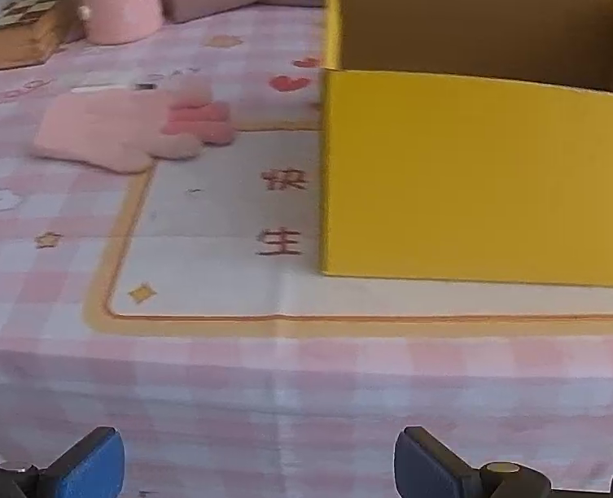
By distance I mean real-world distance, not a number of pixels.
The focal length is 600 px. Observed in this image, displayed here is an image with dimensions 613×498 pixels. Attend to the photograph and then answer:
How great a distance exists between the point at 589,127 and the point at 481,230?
0.076 metres

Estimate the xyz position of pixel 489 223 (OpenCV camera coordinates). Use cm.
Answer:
(9.1, -1.3, 29.2)

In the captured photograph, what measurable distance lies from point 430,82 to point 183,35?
43.9 cm

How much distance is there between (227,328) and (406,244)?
99 millimetres

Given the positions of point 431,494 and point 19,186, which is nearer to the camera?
point 431,494

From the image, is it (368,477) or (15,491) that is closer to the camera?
(15,491)

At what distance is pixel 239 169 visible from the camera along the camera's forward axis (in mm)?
403

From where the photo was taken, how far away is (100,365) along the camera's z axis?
283 millimetres

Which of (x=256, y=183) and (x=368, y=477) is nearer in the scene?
(x=368, y=477)

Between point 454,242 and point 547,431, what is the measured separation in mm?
112

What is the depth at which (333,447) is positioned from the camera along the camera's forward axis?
0.308 metres

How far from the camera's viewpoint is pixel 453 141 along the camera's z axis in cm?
26.4

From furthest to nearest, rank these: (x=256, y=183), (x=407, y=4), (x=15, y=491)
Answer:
(x=407, y=4) → (x=256, y=183) → (x=15, y=491)

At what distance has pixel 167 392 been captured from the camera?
0.945 feet

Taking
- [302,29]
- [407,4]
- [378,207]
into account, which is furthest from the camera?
[302,29]

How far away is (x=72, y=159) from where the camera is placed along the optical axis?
0.418m

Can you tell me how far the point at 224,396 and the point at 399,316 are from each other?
9.5 cm

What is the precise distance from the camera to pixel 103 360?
0.281m

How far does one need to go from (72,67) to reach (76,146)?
7.62 inches

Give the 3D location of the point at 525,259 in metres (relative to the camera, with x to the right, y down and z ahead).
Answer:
(0.115, 0.004, 0.306)

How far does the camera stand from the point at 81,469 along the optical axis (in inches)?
3.92

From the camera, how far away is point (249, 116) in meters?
0.462

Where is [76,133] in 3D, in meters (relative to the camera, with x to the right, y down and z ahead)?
(-0.166, -0.087, 0.419)
